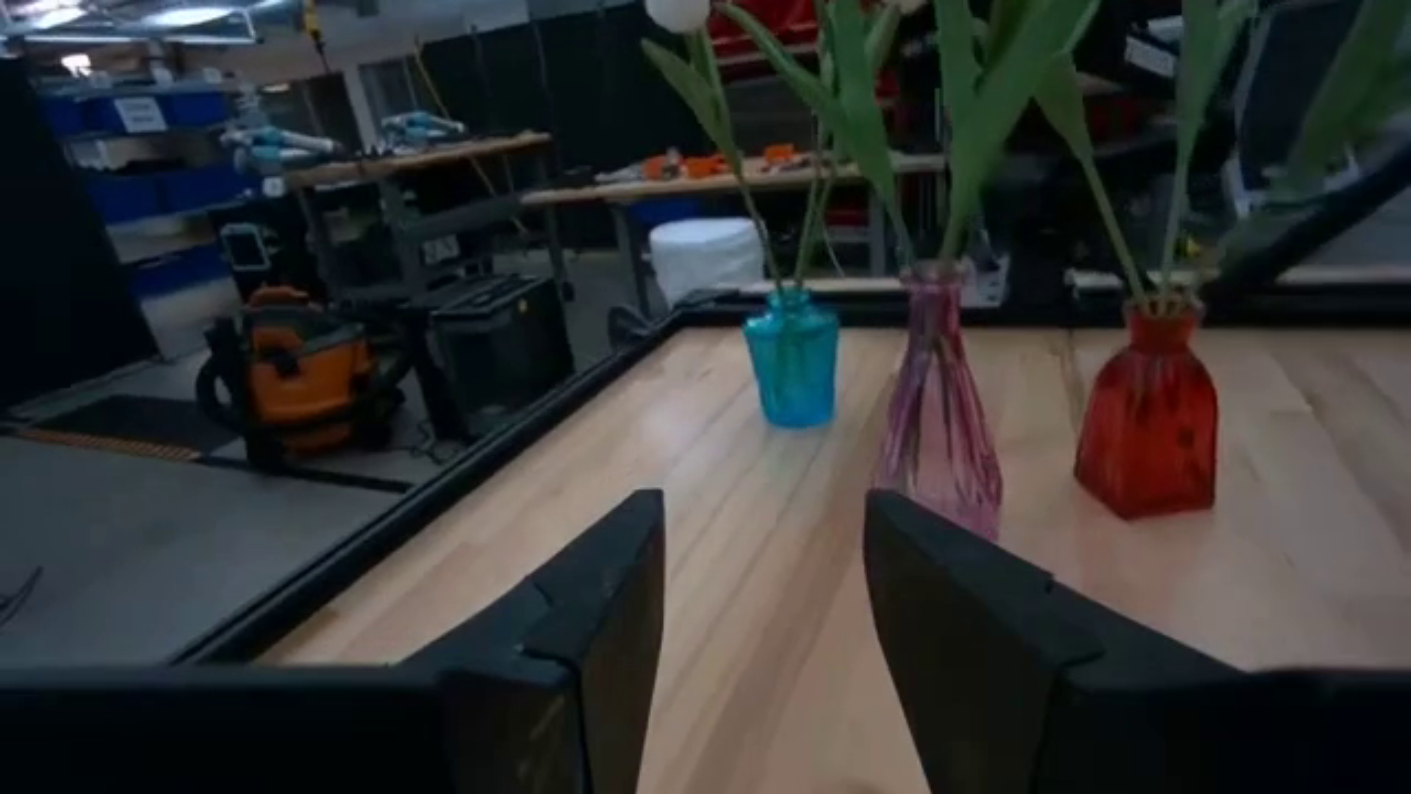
Looking at the blue vase located at (790, 334), how wide is it? 5.9 cm
Determine the length of the blue vase located at (790, 334). 10.2 cm
Tell me the distance between the red vase located at (1143, 466) and the pink vase located at (938, 466). 10.5 cm
In the real world, how long is the red vase located at (1143, 466)? 10.3 cm
